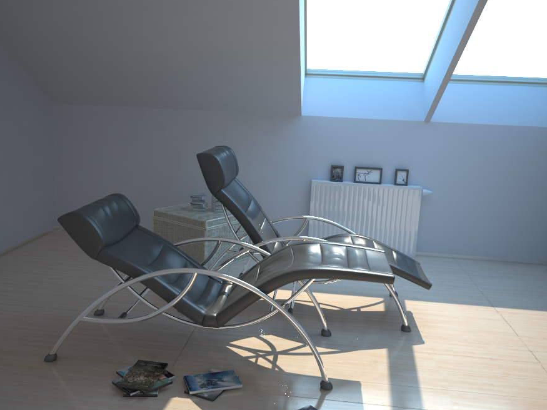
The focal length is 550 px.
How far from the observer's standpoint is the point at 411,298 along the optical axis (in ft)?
16.1

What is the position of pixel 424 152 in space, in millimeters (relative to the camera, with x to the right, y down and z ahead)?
(1647, -571, 6115)

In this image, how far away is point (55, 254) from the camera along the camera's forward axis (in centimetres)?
564

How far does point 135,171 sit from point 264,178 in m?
1.53

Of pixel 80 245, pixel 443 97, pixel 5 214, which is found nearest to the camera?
pixel 80 245

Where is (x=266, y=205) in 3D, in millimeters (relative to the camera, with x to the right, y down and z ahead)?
(-80, 11, 6386)

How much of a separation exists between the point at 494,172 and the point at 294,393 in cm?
394

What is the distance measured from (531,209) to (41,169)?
546 centimetres

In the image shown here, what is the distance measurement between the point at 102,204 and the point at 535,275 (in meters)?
4.45

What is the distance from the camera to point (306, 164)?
626cm

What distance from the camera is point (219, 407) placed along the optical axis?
3015mm

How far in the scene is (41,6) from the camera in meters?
4.62

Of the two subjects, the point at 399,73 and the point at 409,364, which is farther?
the point at 399,73

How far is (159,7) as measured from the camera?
4.51 meters

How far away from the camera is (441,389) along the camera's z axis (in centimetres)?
336

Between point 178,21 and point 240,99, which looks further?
point 240,99

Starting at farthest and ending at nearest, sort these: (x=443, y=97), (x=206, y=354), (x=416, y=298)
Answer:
(x=443, y=97)
(x=416, y=298)
(x=206, y=354)

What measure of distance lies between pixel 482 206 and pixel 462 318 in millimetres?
2041

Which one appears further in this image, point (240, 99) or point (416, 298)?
point (240, 99)

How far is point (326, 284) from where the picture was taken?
5171 mm

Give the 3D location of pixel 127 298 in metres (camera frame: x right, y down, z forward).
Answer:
(-1.21, 0.77, 4.54)

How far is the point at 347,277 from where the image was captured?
322 centimetres

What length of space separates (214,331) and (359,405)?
1274mm
